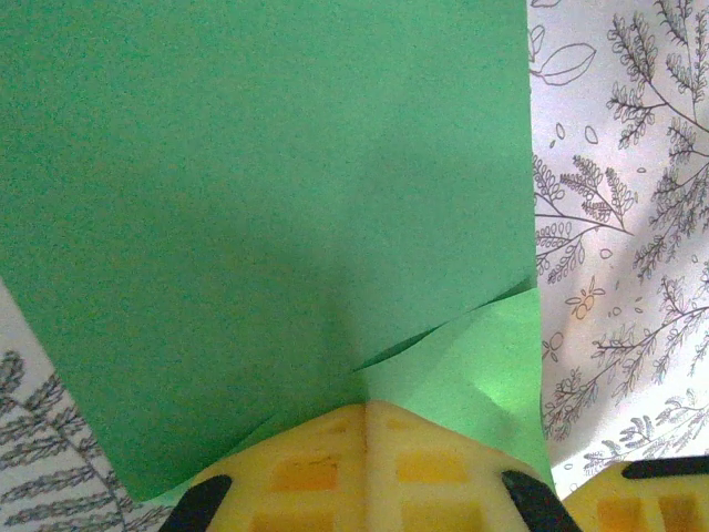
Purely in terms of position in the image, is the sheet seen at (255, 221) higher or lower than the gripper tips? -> higher
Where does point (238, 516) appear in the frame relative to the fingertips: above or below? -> below
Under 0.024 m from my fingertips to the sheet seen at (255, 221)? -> nope
